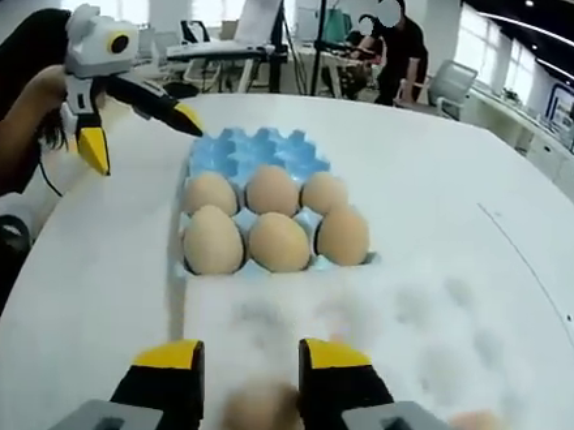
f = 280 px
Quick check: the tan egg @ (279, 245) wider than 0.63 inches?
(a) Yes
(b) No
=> (a)
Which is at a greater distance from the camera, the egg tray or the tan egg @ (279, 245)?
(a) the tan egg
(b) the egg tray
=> (b)
